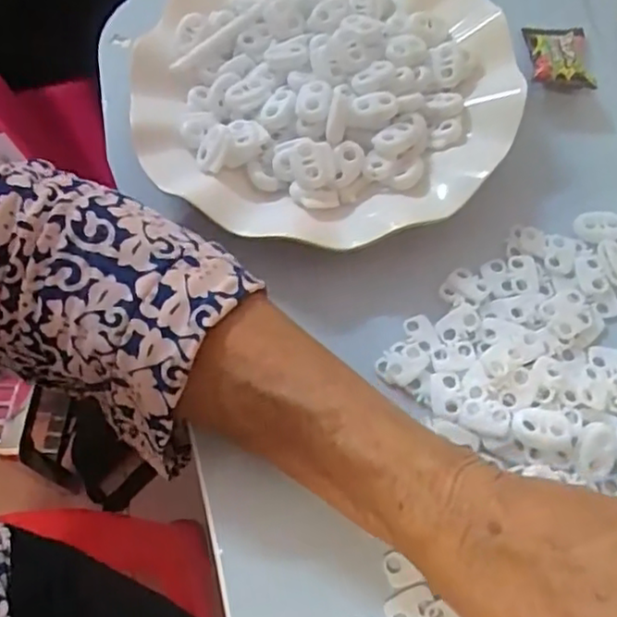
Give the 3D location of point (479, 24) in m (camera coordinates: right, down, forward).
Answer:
(0.086, -0.142, 0.321)

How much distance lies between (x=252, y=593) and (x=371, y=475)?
7.8cm

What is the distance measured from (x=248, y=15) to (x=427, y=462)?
0.248 metres

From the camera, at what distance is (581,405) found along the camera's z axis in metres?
0.259

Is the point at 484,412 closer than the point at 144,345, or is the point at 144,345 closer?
the point at 144,345

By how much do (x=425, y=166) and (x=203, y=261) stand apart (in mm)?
118

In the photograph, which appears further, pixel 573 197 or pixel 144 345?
pixel 573 197

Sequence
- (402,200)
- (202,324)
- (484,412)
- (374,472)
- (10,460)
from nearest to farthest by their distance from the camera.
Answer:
(374,472), (202,324), (484,412), (402,200), (10,460)

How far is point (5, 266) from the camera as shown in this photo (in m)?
0.241

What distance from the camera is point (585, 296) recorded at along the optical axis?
0.920ft

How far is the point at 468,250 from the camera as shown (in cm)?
28.8

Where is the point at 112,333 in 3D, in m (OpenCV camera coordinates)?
(-0.069, 0.009, 0.229)

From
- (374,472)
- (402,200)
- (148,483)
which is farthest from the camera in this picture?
(148,483)

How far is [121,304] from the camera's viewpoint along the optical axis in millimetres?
230

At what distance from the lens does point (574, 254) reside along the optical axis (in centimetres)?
28.8

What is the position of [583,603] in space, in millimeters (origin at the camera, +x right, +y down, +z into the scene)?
(68, 73, 164)

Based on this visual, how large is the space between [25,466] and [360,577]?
684 mm

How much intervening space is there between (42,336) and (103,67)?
19.0 cm

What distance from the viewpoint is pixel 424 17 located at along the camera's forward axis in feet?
1.071

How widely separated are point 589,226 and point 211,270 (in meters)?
0.173

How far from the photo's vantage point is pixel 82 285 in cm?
23.6

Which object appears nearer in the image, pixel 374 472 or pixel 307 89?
pixel 374 472

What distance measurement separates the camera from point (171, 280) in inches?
9.15
